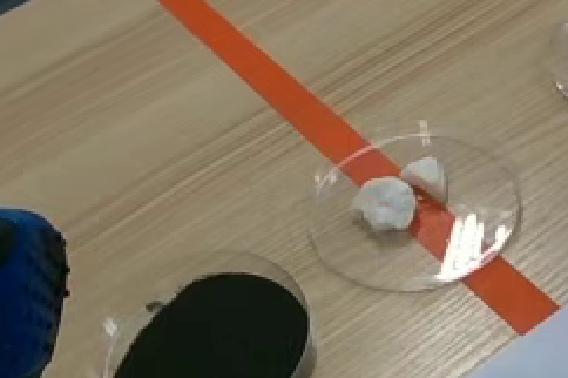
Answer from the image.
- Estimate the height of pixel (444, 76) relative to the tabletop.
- Its height is 0.0 cm.
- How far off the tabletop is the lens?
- It's 28.9 cm up.
